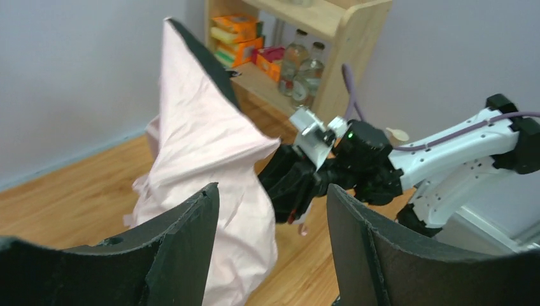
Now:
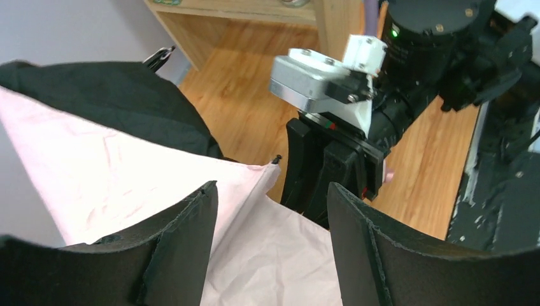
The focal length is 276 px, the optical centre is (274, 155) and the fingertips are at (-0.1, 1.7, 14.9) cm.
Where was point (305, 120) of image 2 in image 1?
[290, 147]
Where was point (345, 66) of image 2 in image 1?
[328, 126]
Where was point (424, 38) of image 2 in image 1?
[361, 143]
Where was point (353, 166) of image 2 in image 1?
[304, 178]
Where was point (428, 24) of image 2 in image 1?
[365, 138]
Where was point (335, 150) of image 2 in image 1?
[300, 165]
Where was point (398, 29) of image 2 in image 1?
[352, 134]
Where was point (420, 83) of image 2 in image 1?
[350, 168]
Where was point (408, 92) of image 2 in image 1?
[341, 172]
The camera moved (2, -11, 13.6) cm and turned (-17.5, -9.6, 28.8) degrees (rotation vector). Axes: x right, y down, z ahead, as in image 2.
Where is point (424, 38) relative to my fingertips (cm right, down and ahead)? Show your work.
In image 1: (361, 143)
Lens distortion: small
Without the rotation = (361, 143) rotated by (17.5, 9.6, -28.8) degrees = (381, -7)
Disparity in y = -7 − 38 = -45 px
Pixels from centre = -7 − 155 = -162 px
Depth = (focal length × move down − pixels from centre × move ahead) ÷ disparity = (276 × (-11) − (-162) × 13.6) ÷ (-45) = (-3036 − (-2203.2)) ÷ (-45) = -832.8 ÷ (-45) = 18.5 cm
Right of the camera ≈ 10.2 cm
Down from the camera ≈ -7.9 cm
Offset = (right, down, depth) − fingertips = (10.2, -7.9, 18.5) − (-0.1, 1.7, 14.9) = (10.3, -9.6, 3.6) cm
Is that point where the fingertips would close? no
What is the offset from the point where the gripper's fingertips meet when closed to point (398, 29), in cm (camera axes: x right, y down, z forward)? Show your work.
In image 1: (352, 134)
Lens distortion: small
Without the rotation = (352, 134) rotated by (17.5, 9.6, -28.8) degrees = (367, -12)
Disparity in y = -12 − 29 = -41 px
Pixels from centre = -12 − 155 = -167 px
Depth = (focal length × move down − pixels from centre × move ahead) ÷ disparity = (276 × (-11) − (-167) × 13.6) ÷ (-41) = (-3036 − (-2271.2)) ÷ (-41) = -764.8 ÷ (-41) = 18.7 cm
Right of the camera = (x − centre x) × depth ÷ focal length = (398 − 274) × 18.7 ÷ 276 = 8.4 cm
Down from the camera = (y − centre y) × depth ÷ focal length = (29 − 155) × 18.7 ÷ 276 = -8.5 cm
Offset = (right, down, depth) − fingertips = (8.4, -8.5, 18.7) − (-0.1, 1.7, 14.9) = (8.5, -10.2, 3.8) cm
Is that point where the fingertips would close? no
